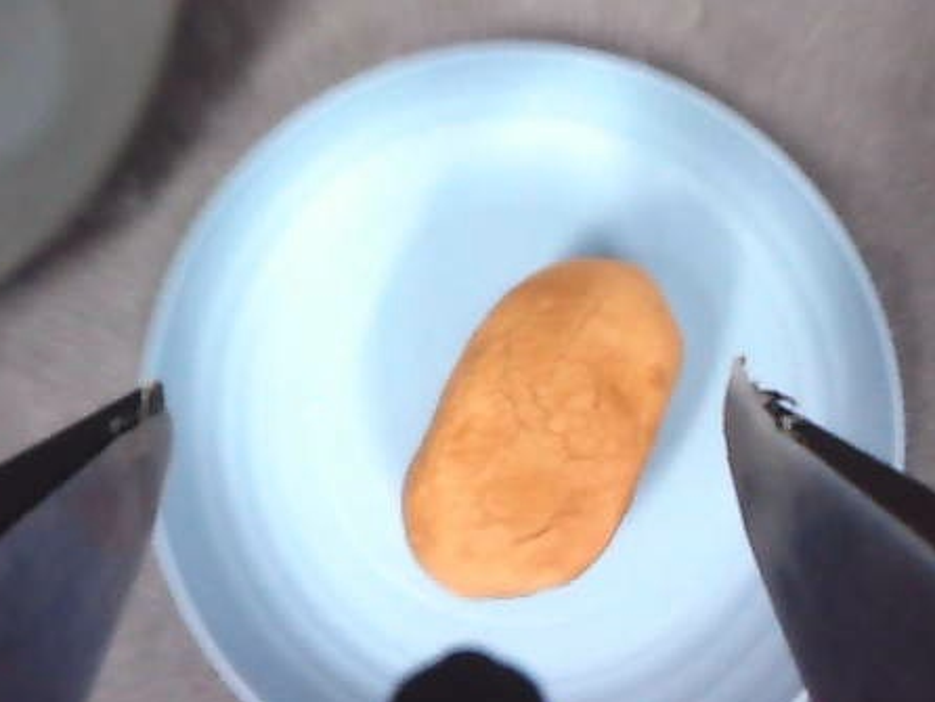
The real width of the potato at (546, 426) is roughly 0.048 m.
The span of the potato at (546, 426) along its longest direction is 0.086 m.
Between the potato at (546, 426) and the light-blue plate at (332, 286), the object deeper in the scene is the light-blue plate.
